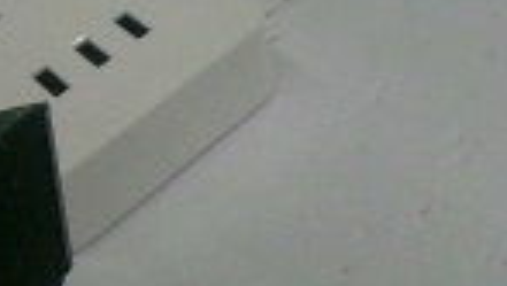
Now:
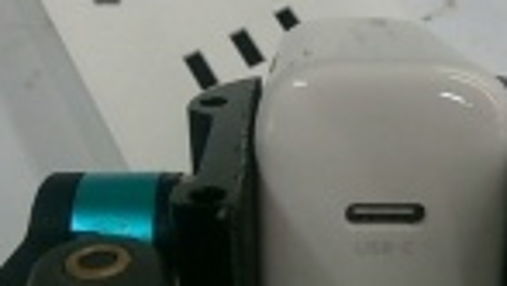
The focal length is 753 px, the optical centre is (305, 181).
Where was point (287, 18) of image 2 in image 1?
[128, 22]
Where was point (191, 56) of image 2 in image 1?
[40, 74]
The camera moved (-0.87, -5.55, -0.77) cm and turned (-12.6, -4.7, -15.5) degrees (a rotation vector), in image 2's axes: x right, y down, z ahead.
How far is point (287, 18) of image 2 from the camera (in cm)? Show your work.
Same point in image 1: (128, 22)
Lens distortion: small
Without the rotation = (128, 22) rotated by (12.6, 4.7, 15.5) degrees = (255, -194)
Disparity in y = -194 - 18 = -212 px
Pixels from centre = -194 - 181 = -375 px
Depth = (focal length * move down - pixels from centre * move ahead) / disparity = (753 * (-5.55) - (-375) * (-0.77)) / (-212) = (-4179.15 - 288.75) / (-212) = -4467.9 / (-212) = 21.1 cm
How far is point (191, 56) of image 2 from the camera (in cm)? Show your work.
Same point in image 1: (40, 74)
Lens distortion: small
Without the rotation = (40, 74) rotated by (12.6, 4.7, 15.5) degrees = (154, -160)
Disparity in y = -160 - 56 = -216 px
Pixels from centre = -160 - 181 = -341 px
Depth = (focal length * move down - pixels from centre * move ahead) / disparity = (753 * (-5.55) - (-341) * (-0.77)) / (-216) = (-4179.15 - 262.57) / (-216) = -4441.72 / (-216) = 20.6 cm
